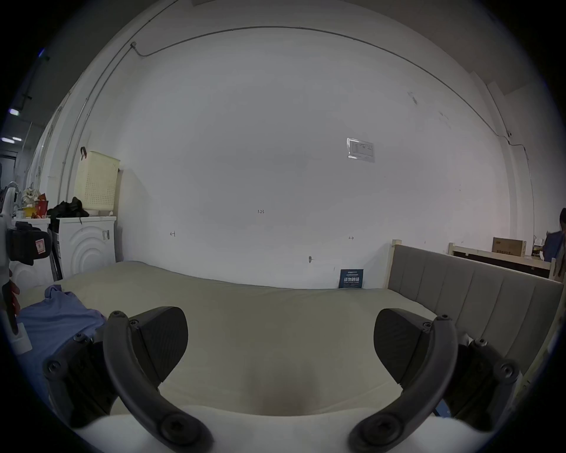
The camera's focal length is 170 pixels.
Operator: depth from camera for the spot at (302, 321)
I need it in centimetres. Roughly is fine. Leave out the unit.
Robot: 62
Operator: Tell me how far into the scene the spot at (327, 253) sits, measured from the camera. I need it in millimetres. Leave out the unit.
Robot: 1062
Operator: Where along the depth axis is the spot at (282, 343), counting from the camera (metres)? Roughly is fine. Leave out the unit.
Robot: 0.48
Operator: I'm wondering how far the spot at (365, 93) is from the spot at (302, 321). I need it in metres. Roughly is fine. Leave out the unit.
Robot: 1.71
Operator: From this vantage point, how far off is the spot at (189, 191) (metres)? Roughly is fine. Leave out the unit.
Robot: 1.02
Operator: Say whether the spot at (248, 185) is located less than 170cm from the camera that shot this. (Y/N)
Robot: Y
